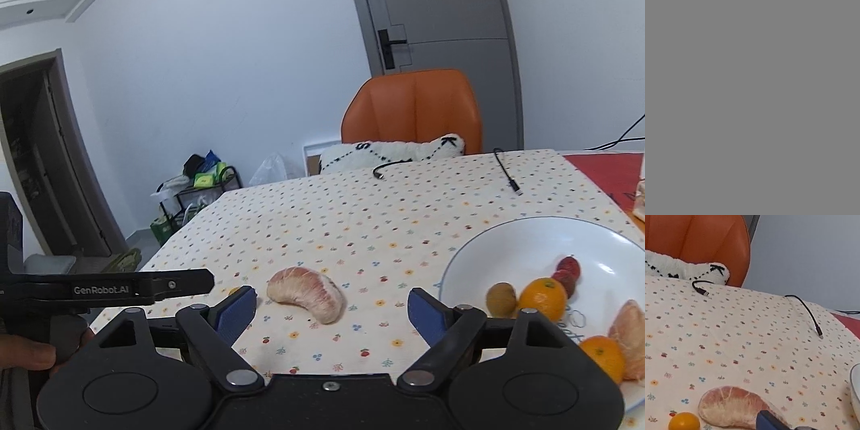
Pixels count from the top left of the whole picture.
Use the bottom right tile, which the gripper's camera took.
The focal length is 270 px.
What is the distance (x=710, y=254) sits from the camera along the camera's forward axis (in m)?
0.913

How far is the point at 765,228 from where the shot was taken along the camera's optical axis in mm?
1751

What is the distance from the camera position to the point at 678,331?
340 mm

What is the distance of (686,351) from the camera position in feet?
1.012

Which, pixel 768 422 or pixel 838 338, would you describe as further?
pixel 838 338

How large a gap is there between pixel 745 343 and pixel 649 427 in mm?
209

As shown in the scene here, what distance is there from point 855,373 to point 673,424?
0.849 ft

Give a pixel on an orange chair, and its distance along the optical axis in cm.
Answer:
(684, 230), 89.7 cm

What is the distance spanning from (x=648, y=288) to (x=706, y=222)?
0.552 meters

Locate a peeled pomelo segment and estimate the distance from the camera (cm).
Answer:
(736,406), 23.3 cm

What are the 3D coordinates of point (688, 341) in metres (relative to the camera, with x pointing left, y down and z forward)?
(0.078, 0.023, 0.330)

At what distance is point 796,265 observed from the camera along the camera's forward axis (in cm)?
149.4

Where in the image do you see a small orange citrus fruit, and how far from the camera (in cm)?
(684, 426), 18.8 cm

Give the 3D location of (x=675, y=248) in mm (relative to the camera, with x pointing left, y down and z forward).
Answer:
(259, -264, 903)

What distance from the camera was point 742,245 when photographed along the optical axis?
88.1cm

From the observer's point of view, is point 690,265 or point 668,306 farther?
point 690,265

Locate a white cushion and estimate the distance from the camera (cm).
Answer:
(655, 264), 78.9 cm

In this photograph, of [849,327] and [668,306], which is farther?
[849,327]

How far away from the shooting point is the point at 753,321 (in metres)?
0.460

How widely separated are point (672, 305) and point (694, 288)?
10.2 centimetres

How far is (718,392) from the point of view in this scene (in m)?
0.238
